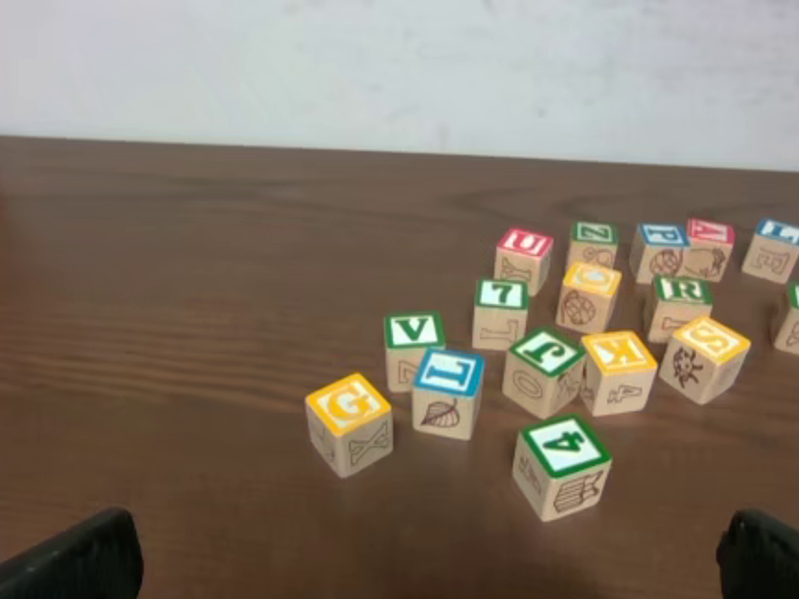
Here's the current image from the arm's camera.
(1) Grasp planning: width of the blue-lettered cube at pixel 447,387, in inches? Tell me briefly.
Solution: Looks like 1.3 inches.
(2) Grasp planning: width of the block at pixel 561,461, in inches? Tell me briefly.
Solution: Looks like 1.6 inches.
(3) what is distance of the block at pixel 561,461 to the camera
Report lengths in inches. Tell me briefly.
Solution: I'd estimate 9.8 inches.
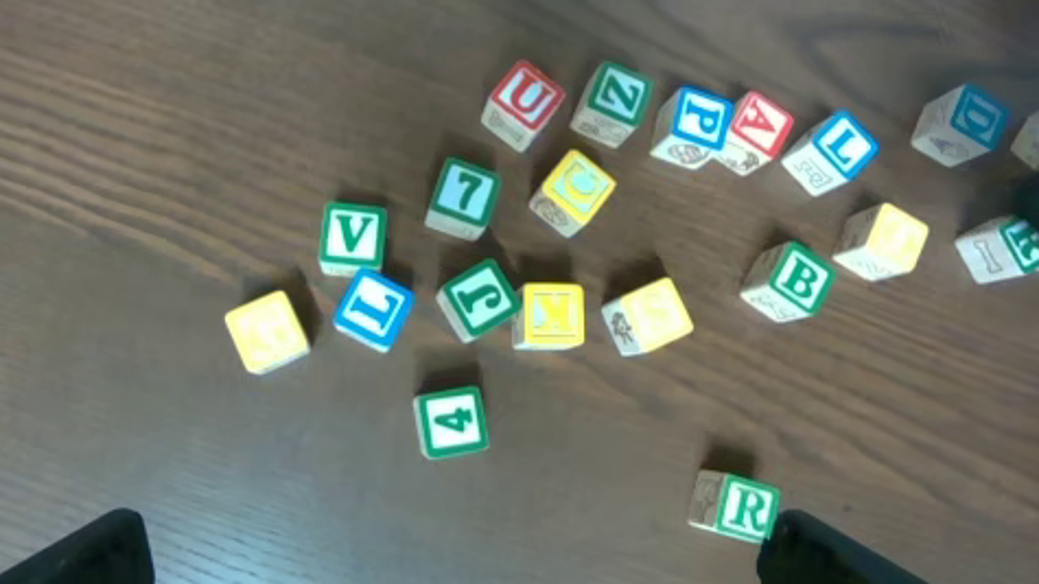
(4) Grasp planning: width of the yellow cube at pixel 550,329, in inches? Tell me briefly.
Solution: Looks like 1.3 inches.
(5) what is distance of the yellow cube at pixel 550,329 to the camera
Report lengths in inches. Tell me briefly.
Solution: I'd estimate 13.8 inches.
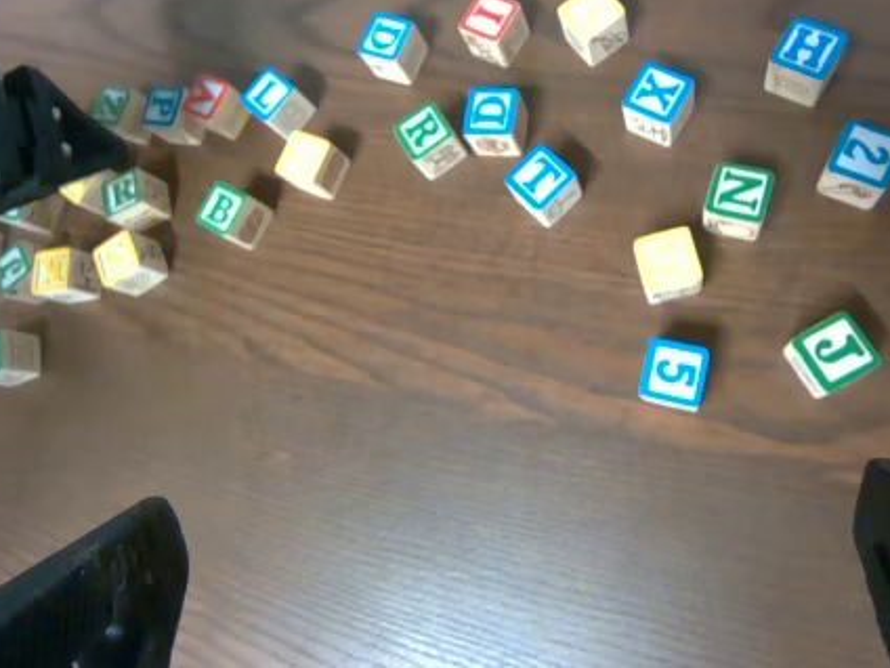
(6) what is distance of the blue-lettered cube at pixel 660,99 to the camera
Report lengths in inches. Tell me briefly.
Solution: I'd estimate 14.8 inches.
